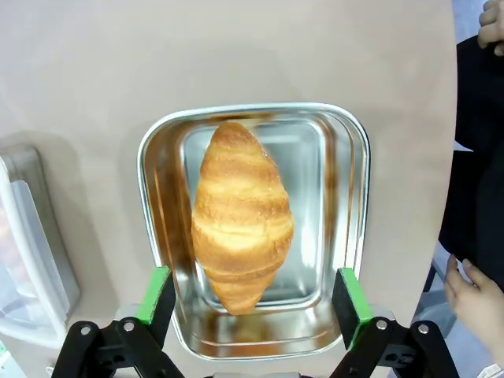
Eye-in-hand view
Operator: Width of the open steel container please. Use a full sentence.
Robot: In reality, the open steel container is 13 cm wide.
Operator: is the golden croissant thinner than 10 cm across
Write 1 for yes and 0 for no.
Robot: 1
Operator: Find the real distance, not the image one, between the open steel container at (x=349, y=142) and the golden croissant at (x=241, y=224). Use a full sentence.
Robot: The open steel container and the golden croissant are 8 cm apart.
